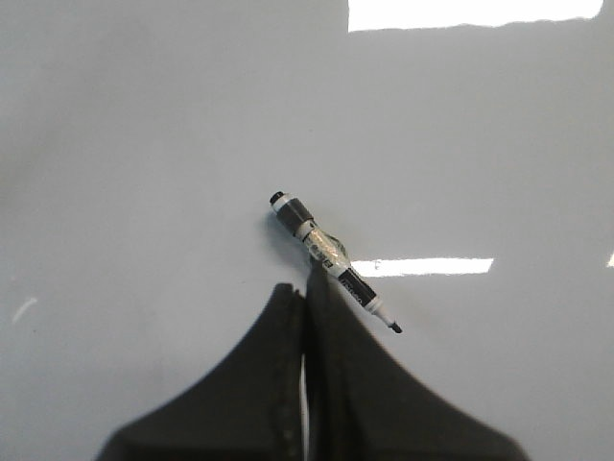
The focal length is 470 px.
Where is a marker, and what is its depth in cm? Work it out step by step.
Pixel: (324, 247)
Endpoints: (328, 272), (345, 255)
Size in pixels = sqrt((345 - 328)**2 + (272 - 255)**2) = 24 px
Physical size ~ 1.8 cm
Depth = focal length * physical size / size in pixels = 470 * 1.8 / 24 = 35.2 cm
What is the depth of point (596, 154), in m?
0.390
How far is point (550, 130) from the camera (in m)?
0.394
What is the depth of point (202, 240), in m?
0.374
